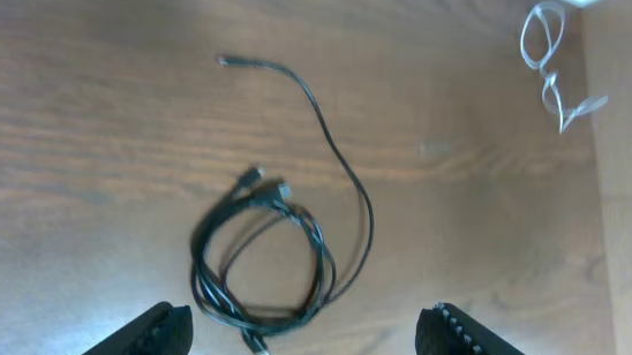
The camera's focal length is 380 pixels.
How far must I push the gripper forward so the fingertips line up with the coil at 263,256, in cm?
around 24.3 centimetres
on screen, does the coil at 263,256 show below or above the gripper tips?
above
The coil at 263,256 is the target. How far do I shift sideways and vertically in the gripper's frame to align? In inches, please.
left by 1.7 inches, down by 6.0 inches
